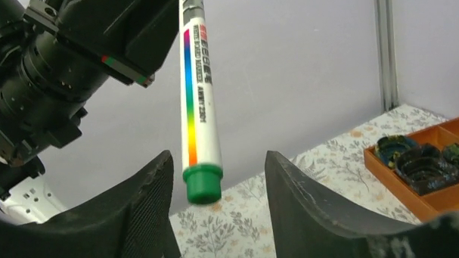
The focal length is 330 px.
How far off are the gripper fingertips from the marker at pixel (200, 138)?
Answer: 0.063 meters away.
